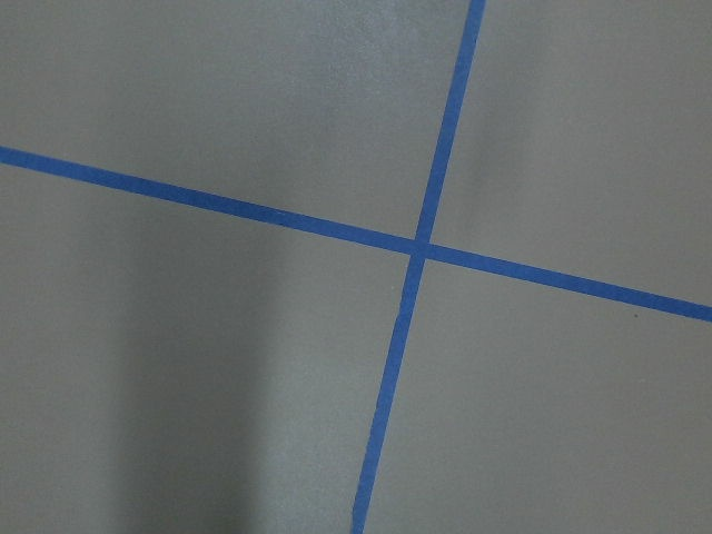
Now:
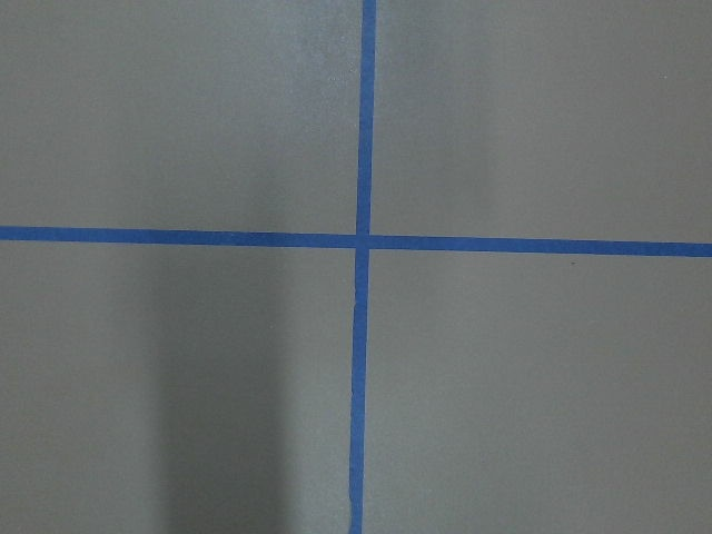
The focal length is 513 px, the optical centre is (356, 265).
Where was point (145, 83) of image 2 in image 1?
[211, 21]
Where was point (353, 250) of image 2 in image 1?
[407, 256]
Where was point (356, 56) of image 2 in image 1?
[455, 40]
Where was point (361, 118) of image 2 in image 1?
[445, 112]
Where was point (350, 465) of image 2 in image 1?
[359, 483]
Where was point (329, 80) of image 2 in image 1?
[420, 62]
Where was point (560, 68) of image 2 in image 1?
[670, 102]
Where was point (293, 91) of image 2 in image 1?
[376, 66]
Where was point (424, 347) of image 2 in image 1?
[462, 374]
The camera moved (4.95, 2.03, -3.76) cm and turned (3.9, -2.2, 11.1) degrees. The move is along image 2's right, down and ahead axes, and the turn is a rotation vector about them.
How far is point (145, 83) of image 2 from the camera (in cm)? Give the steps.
Match in image 1: (211, 21)
Lens distortion: small
Corrected for the turn = (211, 21) rotated by (-3.9, 2.2, -11.1) degrees = (196, 94)
Shift in x = 196 - 145 = 51 px
Pixels from centre = 196 - 356 = -160 px
Depth = (focal length * move right - pixels from centre * move ahead) / shift = (513 * 4.95 - (-160) * (-3.76)) / 51 = (2539.35 - 601.6) / 51 = 1937.75 / 51 = 38.0 cm
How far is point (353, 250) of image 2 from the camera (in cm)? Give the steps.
Match in image 1: (407, 256)
Lens distortion: small
Corrected for the turn = (407, 256) rotated by (-3.9, 2.2, -11.1) degrees = (428, 279)
Shift in x = 428 - 353 = 75 px
Pixels from centre = 428 - 356 = 72 px
Depth = (focal length * move right - pixels from centre * move ahead) / shift = (513 * 4.95 - 72 * (-3.76)) / 75 = (2539.35 - (-270.72)) / 75 = 2810.07 / 75 = 37.5 cm
